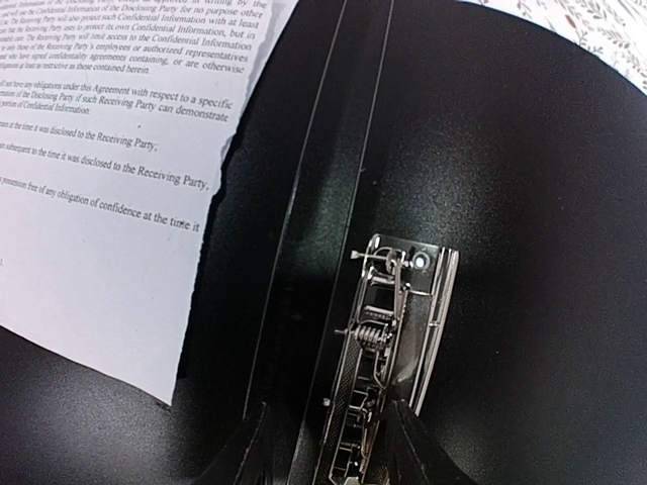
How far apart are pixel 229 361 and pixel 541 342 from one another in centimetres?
10.6

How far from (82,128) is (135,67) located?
1.15 inches

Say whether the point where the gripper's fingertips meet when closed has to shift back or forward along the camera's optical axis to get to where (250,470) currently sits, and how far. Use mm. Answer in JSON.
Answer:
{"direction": "back", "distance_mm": 28}

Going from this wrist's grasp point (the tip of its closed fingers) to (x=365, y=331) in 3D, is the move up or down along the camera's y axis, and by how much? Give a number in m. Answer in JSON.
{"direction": "up", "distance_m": 0.026}

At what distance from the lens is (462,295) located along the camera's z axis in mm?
102

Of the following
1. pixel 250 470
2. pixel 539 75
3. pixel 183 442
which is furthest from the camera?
pixel 539 75

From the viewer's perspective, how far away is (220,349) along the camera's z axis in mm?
96

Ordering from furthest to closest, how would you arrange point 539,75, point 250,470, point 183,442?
point 539,75 > point 183,442 > point 250,470

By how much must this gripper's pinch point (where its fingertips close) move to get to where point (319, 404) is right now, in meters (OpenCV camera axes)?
(-0.003, -0.003, 0.003)

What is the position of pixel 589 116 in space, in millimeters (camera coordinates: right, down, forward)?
(118, -56, 116)

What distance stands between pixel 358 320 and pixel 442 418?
0.045 meters

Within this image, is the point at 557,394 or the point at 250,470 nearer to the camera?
the point at 250,470

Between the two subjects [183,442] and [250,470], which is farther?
[183,442]

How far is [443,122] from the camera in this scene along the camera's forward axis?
0.107 metres

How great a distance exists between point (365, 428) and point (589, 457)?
4.56 inches

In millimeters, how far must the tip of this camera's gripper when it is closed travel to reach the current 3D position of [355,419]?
8

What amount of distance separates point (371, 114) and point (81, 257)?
0.106 metres

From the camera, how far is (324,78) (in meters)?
0.105

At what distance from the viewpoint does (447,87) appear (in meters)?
0.109

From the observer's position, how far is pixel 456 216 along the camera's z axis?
0.343 ft

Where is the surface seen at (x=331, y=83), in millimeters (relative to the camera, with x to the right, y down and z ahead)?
(2, -52, 105)

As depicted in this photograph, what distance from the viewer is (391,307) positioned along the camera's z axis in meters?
0.100

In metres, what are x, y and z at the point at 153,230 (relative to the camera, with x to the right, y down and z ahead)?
(-0.053, -0.003, 0.097)

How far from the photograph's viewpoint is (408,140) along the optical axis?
10.6 centimetres

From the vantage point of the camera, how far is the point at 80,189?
0.314 feet

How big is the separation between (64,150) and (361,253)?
110 mm
